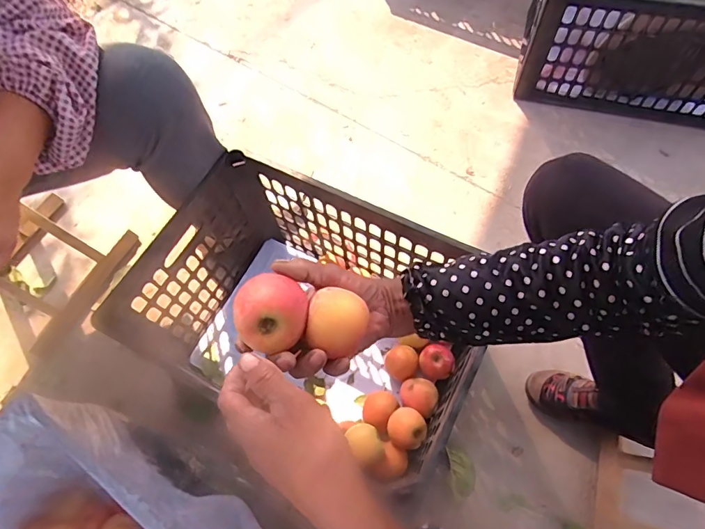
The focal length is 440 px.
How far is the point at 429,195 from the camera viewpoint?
0.922 meters

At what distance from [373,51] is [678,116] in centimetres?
67.0

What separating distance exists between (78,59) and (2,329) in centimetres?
63.3

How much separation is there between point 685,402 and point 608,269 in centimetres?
20.0

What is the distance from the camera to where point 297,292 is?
35.9cm

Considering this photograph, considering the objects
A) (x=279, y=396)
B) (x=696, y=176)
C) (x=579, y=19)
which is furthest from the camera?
(x=696, y=176)

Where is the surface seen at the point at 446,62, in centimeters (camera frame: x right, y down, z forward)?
(21.8, -46.9, 102.8)

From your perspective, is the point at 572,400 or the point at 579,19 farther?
the point at 579,19

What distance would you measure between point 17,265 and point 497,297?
3.168ft

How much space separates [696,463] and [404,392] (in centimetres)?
38.2

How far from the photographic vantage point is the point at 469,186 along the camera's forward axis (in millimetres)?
923

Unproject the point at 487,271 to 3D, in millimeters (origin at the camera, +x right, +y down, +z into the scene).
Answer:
(122, 7, 399)

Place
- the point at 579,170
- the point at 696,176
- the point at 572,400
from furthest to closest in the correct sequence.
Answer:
1. the point at 696,176
2. the point at 572,400
3. the point at 579,170

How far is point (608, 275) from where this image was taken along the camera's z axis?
35.7cm

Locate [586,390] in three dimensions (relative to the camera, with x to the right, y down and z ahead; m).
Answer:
(0.375, 0.202, 0.709)

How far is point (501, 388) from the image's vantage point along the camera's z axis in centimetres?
76.3

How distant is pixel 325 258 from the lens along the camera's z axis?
0.820m

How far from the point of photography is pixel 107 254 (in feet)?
2.896

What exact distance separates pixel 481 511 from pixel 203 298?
0.580m

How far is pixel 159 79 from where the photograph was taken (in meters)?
0.534

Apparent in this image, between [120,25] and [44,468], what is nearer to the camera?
[44,468]

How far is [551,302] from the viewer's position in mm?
379

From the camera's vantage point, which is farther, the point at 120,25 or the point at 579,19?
the point at 120,25
